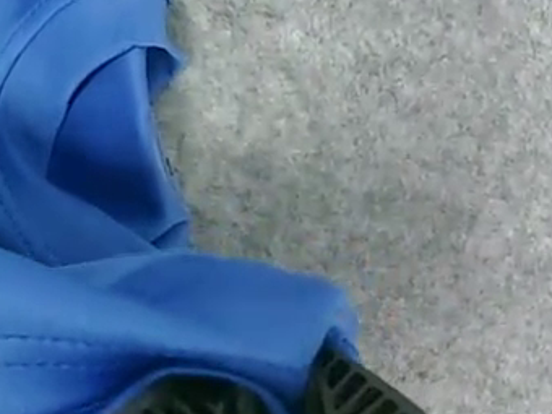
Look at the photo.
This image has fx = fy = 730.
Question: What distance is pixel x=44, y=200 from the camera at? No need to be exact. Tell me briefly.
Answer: The depth is 0.22 meters.

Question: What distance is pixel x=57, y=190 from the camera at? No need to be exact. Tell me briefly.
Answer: The depth is 0.22 meters.

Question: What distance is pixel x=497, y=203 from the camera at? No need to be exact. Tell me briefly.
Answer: The depth is 0.29 meters.

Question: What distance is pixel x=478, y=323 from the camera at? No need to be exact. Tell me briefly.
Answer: The depth is 0.28 meters.

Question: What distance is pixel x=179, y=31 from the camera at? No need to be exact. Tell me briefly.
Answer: The depth is 0.25 meters.

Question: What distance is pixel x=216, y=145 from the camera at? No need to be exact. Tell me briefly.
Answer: The depth is 0.25 meters.

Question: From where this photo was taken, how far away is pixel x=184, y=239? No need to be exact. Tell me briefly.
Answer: Somewhere near 0.24 meters.

